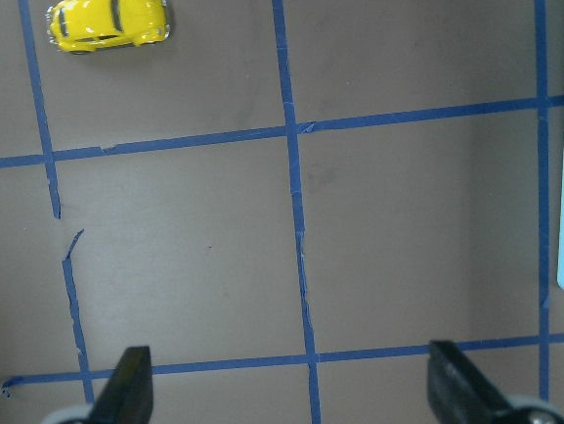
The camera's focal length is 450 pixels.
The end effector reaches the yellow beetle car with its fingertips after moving 6 inches to the left, 7 inches up and 11 inches forward.
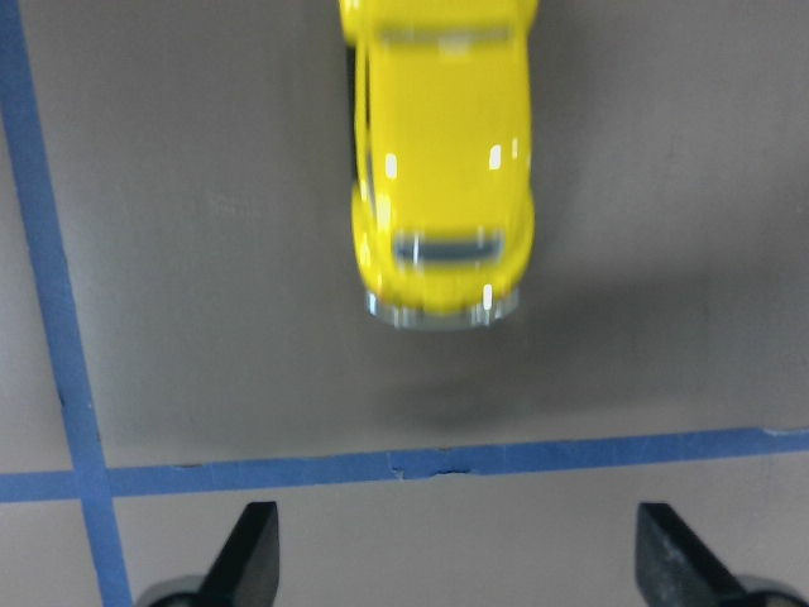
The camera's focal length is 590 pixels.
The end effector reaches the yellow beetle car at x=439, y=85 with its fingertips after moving 0 inches to the left, 4 inches up and 1 inch back.
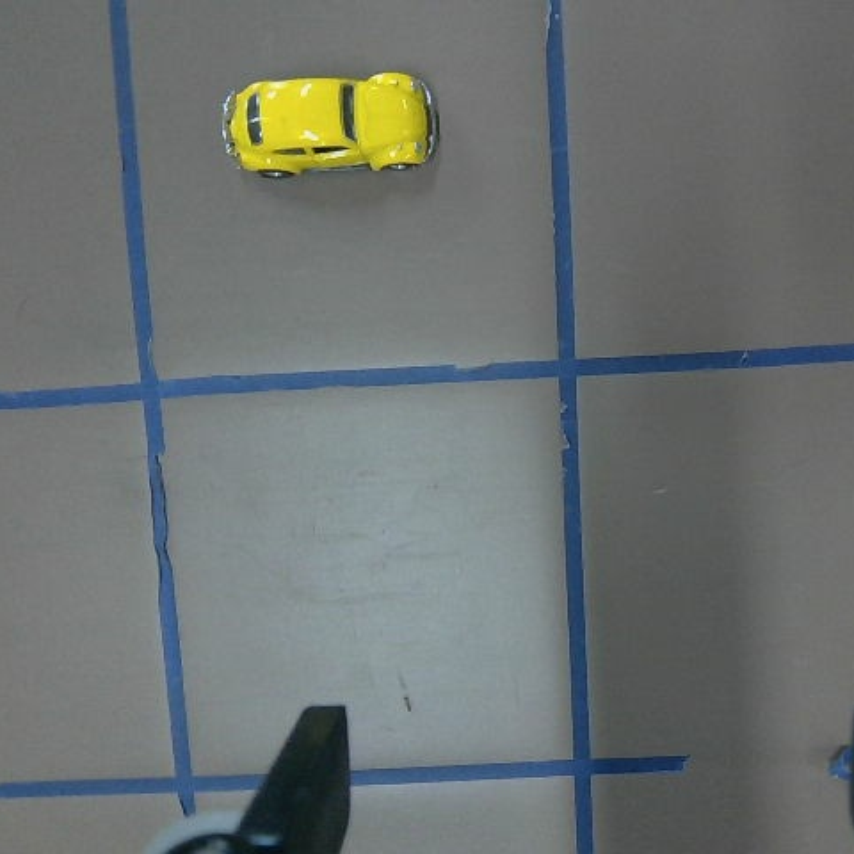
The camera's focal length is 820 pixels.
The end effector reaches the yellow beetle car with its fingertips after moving 6 inches to the left, 7 inches up and 11 inches forward.
